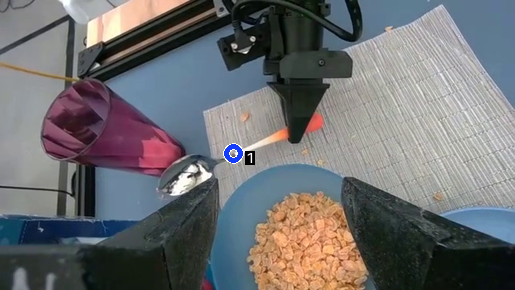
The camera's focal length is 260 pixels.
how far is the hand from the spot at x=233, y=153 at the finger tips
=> 272 mm
